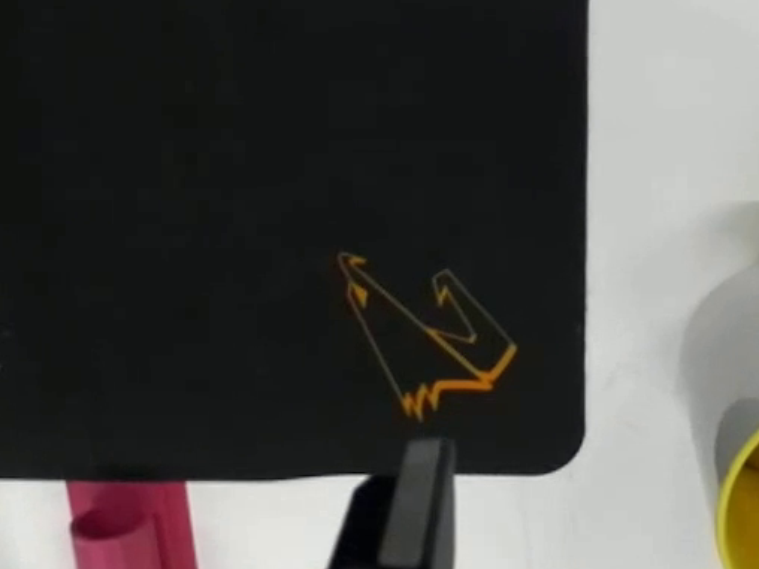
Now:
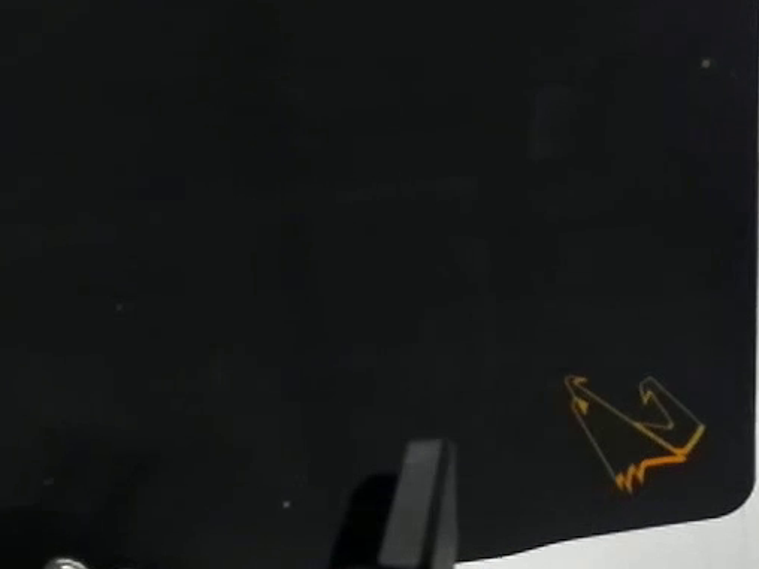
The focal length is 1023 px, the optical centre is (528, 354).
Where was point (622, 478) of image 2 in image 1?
[410, 401]
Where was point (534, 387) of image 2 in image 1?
[299, 262]
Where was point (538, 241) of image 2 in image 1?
[303, 64]
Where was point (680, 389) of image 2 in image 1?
[485, 292]
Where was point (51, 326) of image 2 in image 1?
out of view
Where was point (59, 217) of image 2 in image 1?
out of view
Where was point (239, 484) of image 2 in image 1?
out of view
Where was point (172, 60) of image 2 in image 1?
out of view
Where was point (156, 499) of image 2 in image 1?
out of view
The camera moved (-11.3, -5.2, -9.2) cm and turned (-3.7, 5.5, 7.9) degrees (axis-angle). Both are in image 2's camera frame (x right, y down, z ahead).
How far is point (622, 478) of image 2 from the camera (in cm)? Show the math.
Match in image 1: (410, 401)
Lens distortion: small
Corrected for the turn = (410, 401) rotated by (3.7, -5.5, -7.9) degrees = (313, 358)
Shift in x = 313 − 622 = -309 px
Pixels from centre = 313 − 528 = -215 px
Depth = (focal length × move right − pixels from centre × move ahead) ÷ shift = (1023 × (-11.3) − (-215) × (-9.2)) ÷ (-309) = (-11559.9 − 1978) ÷ (-309) = -13537.9 ÷ (-309) = 43.8 cm
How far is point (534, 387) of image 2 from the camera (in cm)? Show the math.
Match in image 1: (299, 262)
Lens distortion: small
Corrected for the turn = (299, 262) rotated by (3.7, -5.5, -7.9) degrees = (176, 232)
Shift in x = 176 − 534 = -358 px
Pixels from centre = 176 − 528 = -352 px
Depth = (focal length × move right − pixels from centre × move ahead) ÷ shift = (1023 × (-11.3) − (-352) × (-9.2)) ÷ (-358) = (-11559.9 − 3238.4) ÷ (-358) = -14798.3 ÷ (-358) = 41.3 cm
